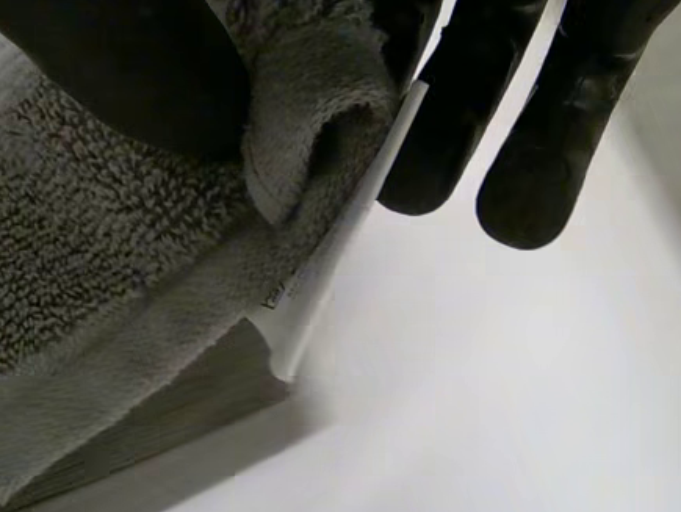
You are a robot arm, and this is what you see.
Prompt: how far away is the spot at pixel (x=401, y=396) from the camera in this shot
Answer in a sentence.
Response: The distance from the camera to the spot at pixel (x=401, y=396) is 32.3 centimeters.

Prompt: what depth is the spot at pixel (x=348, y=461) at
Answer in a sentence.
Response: Seen from the camera, the spot at pixel (x=348, y=461) lies at a depth of 28.9 centimeters.

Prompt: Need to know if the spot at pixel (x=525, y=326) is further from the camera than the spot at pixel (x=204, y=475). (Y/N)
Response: Y

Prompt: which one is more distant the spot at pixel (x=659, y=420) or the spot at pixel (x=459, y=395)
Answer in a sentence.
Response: Of the spot at pixel (x=659, y=420) and the spot at pixel (x=459, y=395), the one farther from the camera is the spot at pixel (x=659, y=420).

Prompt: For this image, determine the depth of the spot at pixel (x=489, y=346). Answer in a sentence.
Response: The spot at pixel (x=489, y=346) sits 37.9 centimeters from the camera.

